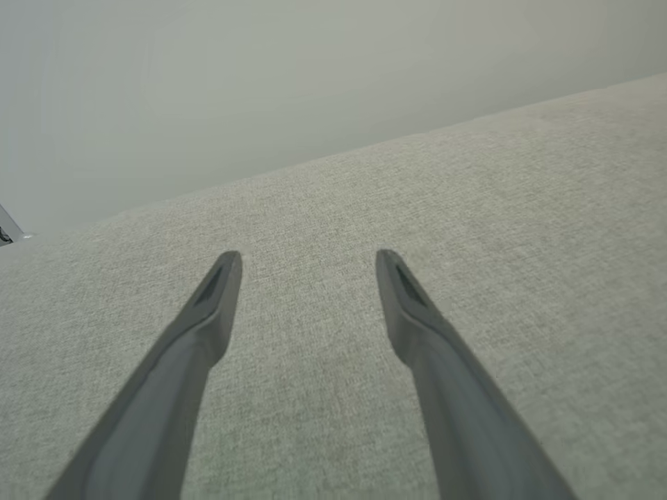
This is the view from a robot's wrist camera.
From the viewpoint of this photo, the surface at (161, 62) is forty-one centimetres away.
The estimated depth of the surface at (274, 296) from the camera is sixteen centimetres.
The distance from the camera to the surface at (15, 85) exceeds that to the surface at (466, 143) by eleven centimetres.
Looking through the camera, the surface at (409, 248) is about eighteen centimetres away.
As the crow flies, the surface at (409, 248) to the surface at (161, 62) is forty-three centimetres.
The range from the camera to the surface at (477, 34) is forty-seven centimetres.
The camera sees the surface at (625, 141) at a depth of twenty-four centimetres.
